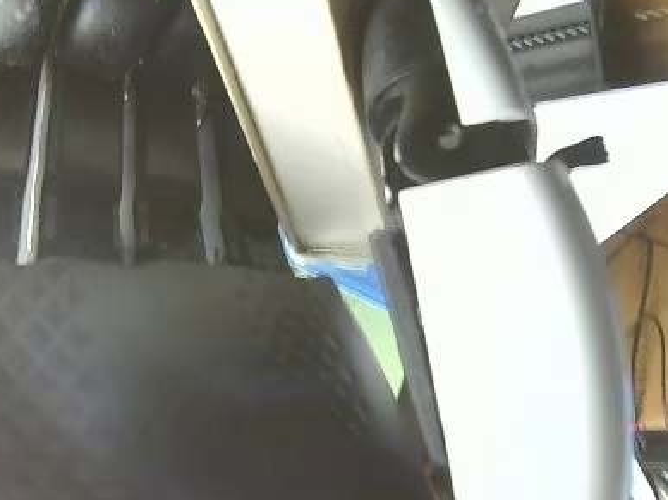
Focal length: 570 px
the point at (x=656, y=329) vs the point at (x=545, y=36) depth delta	45.8 cm
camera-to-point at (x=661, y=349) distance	81.5 cm
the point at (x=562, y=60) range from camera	37.5 cm
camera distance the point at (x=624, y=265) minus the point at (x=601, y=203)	46.9 cm
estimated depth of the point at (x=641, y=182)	44.9 cm
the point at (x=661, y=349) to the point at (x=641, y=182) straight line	46.0 cm
